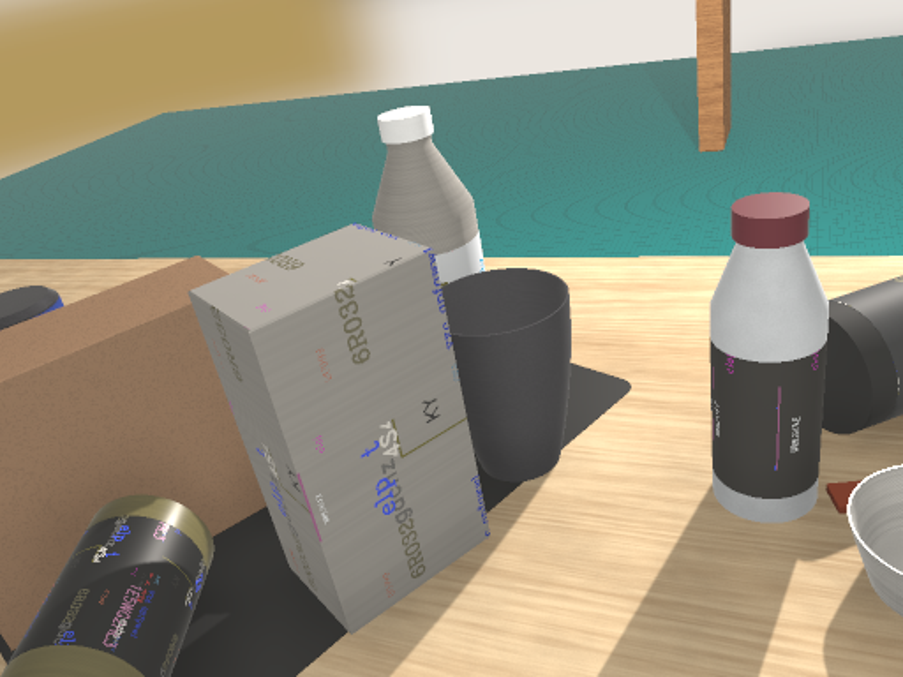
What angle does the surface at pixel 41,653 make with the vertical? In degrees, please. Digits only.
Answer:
87
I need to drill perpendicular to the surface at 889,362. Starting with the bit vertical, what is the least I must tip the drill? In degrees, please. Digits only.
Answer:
61
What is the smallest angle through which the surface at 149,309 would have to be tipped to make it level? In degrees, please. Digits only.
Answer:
1
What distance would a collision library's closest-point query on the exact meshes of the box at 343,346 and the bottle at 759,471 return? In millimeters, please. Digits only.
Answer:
115
